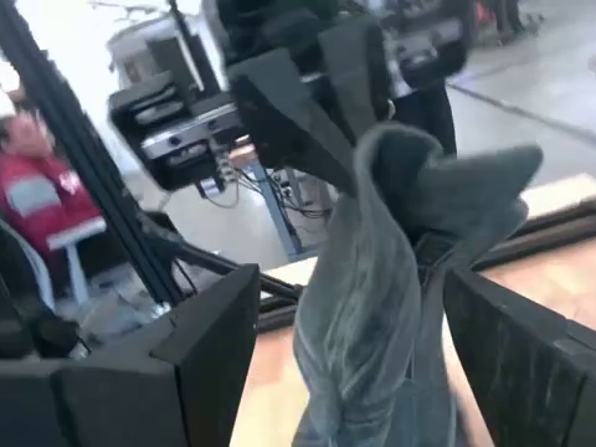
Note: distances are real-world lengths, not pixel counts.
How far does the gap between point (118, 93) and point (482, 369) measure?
0.597ft

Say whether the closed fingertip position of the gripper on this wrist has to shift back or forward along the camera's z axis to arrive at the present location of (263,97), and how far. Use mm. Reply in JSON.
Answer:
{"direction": "forward", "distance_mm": 69}

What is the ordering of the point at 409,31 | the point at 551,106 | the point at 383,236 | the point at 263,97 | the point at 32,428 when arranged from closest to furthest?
the point at 32,428
the point at 383,236
the point at 263,97
the point at 409,31
the point at 551,106

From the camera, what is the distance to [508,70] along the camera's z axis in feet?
15.141

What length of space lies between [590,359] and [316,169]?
13.4cm

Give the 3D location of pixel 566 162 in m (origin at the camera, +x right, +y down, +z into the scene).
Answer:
(1.727, -0.394, 2.491)

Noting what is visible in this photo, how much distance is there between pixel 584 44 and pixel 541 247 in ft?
16.205

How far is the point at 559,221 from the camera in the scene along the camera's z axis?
0.639 m

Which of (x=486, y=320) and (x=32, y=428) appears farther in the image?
(x=486, y=320)

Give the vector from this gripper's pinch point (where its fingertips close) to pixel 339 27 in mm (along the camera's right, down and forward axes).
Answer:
(4, -107, 73)

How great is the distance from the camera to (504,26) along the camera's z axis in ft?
17.164

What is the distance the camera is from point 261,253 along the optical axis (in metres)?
2.712

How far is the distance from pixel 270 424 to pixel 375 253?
474 millimetres

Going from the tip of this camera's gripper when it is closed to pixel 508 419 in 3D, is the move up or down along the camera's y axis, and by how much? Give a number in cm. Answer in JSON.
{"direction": "down", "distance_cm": 2.0}

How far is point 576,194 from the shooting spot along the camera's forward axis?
699mm

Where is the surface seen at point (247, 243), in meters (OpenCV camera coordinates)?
(-0.356, 0.147, 2.915)

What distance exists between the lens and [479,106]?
12.905 feet

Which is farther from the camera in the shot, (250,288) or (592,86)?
(592,86)

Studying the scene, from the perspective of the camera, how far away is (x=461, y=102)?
423.9 centimetres

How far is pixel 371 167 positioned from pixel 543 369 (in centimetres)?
7.9

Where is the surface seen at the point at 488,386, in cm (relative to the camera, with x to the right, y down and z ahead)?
(4.0, 3.4, 8.2)

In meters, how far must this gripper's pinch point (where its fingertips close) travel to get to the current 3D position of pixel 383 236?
0.021

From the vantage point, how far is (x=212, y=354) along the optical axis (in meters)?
0.072

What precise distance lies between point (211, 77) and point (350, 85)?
244.6 cm

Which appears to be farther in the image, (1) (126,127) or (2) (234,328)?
(1) (126,127)

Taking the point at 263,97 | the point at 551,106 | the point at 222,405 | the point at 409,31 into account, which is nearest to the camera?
the point at 222,405

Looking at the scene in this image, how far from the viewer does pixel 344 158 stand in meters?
0.159
